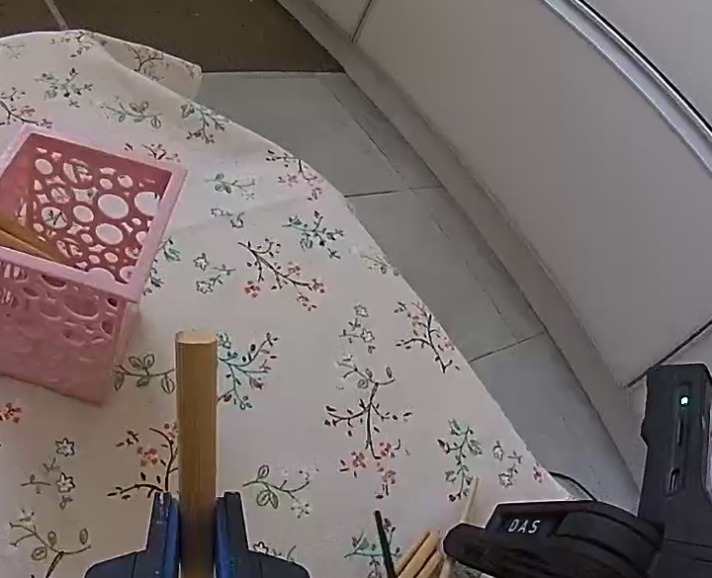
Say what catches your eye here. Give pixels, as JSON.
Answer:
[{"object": "wooden chopstick", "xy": [199, 430]}, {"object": "pink perforated holder", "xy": [68, 267]}]

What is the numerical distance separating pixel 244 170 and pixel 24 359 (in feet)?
0.757

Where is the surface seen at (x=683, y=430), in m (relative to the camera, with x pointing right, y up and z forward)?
(0.131, -0.048, 0.209)

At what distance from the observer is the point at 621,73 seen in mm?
705

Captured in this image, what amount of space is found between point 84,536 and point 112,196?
15.7 centimetres

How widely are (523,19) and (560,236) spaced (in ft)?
1.015

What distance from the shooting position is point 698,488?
0.611 feet

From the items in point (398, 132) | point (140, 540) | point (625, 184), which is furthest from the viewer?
point (398, 132)

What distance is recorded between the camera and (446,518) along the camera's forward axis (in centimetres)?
33.0

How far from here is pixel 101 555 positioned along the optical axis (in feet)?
0.769

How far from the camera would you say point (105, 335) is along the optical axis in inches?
9.19

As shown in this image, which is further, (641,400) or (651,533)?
(641,400)

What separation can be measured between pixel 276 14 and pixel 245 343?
106.5 centimetres

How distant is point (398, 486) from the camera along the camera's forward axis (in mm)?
329

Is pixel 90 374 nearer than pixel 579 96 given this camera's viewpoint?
Yes

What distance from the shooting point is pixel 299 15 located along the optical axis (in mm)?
1206

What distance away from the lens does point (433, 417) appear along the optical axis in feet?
1.209

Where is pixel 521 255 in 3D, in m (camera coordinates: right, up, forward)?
(0.261, 0.056, 0.931)
